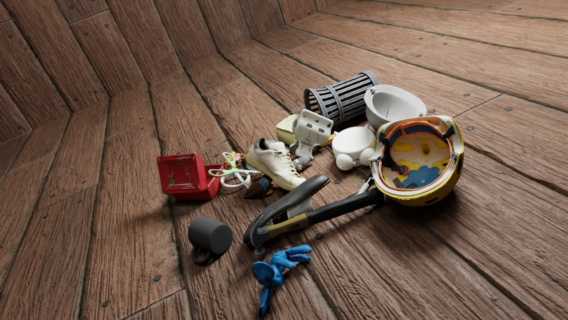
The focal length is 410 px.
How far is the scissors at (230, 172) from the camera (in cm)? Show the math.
Edge pixels: (222, 156), (250, 179)
True span parallel to the image plane ≈ 11.4 cm
Apparent span = √((250 − 222)² + (179 − 156)²) = 36 px
Distance = focal length × true span ÷ apparent span = 410 × 11.4 ÷ 36 = 129.8 cm
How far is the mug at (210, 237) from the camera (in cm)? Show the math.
Edge pixels: (204, 216), (204, 264)
True span parallel to the image plane ≈ 12.0 cm
Apparent span = 264 − 216 = 48 px
Distance = focal length × true span ÷ apparent span = 410 × 12.0 ÷ 48 = 102.5 cm
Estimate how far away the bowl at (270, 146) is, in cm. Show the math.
Edge pixels: (247, 166), (290, 156)
True span parallel to the image plane ≈ 14.5 cm
Apparent span = √((290 − 247)² + (166 − 156)²) = 44 px
Distance = focal length × true span ÷ apparent span = 410 × 14.5 ÷ 44 = 135.1 cm
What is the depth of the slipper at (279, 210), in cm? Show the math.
Edge pixels: (245, 243), (319, 174)
True span parallel to the image plane ≈ 25.3 cm
Apparent span = √((319 − 245)² + (243 − 174)²) = 101 px
Distance = focal length × true span ÷ apparent span = 410 × 25.3 ÷ 101 = 102.7 cm
